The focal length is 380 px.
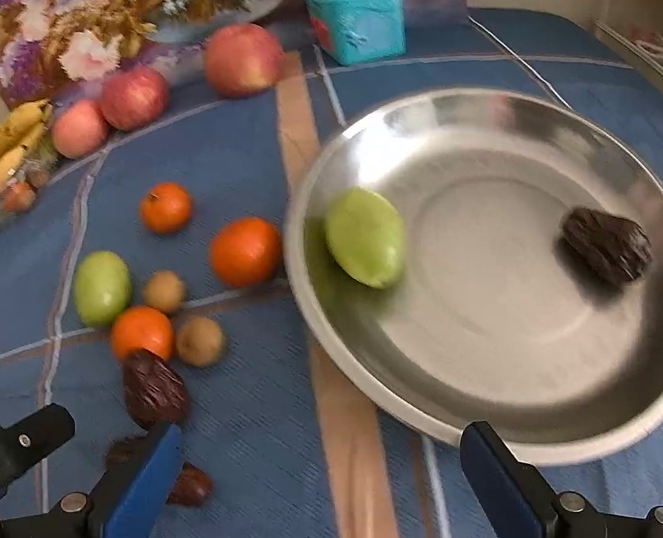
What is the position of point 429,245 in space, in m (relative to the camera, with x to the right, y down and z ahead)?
(0.054, -0.014, 0.203)

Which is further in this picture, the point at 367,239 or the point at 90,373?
the point at 90,373

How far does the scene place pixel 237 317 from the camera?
0.653 ft

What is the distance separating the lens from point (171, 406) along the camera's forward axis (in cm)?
15.5

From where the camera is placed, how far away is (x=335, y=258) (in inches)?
7.30

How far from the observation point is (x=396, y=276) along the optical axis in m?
0.177

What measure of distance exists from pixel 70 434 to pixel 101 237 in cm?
18.7

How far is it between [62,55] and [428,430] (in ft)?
1.719

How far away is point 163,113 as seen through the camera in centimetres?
35.4

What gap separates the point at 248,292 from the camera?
0.206 metres

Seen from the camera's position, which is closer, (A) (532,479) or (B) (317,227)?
(A) (532,479)

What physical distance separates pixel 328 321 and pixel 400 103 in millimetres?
159

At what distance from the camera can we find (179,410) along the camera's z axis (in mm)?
158

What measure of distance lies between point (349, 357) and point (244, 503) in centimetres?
8.7

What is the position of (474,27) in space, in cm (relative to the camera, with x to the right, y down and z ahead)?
(17.3, -30.2, 36.2)

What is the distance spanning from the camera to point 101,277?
0.199 metres

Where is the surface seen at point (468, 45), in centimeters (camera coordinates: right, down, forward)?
(14.5, -24.4, 33.0)

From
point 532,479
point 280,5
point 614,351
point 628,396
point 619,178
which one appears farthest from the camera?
point 280,5

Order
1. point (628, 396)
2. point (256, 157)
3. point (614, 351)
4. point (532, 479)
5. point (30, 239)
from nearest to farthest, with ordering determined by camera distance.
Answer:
point (532, 479) < point (628, 396) < point (614, 351) < point (256, 157) < point (30, 239)

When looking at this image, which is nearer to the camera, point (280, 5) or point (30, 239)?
point (30, 239)

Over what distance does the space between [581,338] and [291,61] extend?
0.370 meters

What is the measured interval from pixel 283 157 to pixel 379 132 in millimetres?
71

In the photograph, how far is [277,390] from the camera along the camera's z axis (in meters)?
0.173
